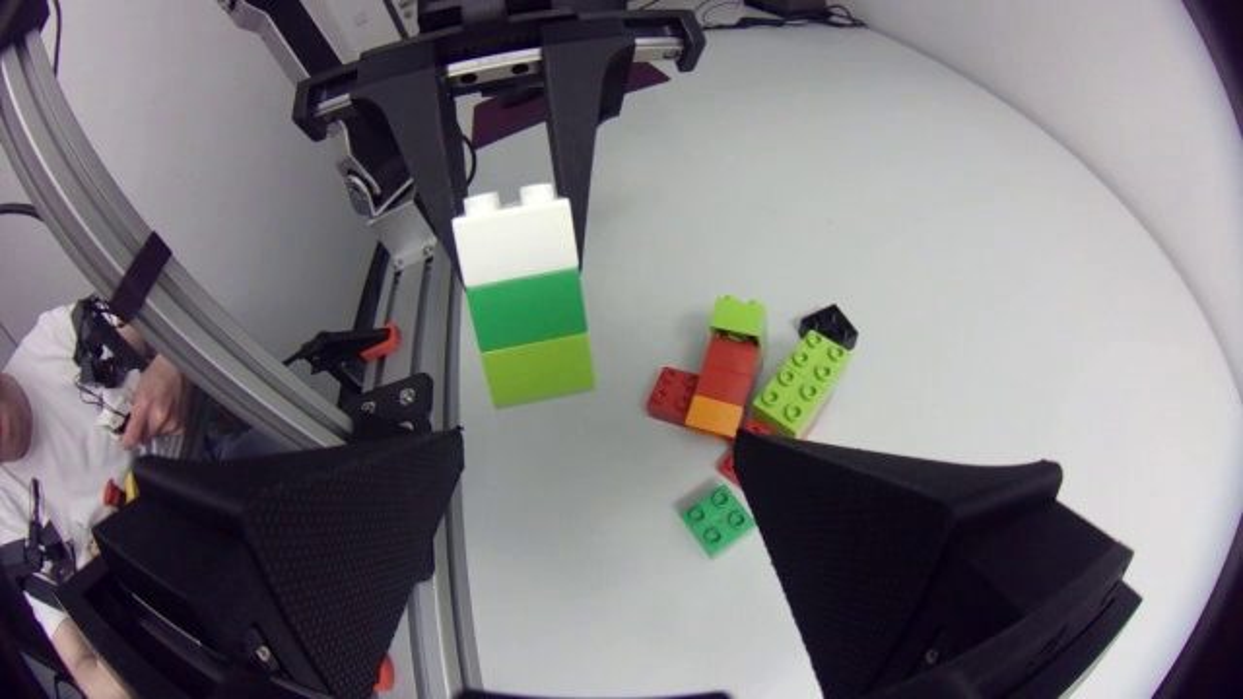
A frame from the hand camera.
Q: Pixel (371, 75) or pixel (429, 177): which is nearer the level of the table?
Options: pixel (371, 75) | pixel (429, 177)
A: pixel (429, 177)
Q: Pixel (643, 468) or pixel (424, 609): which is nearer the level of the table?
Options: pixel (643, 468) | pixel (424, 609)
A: pixel (643, 468)
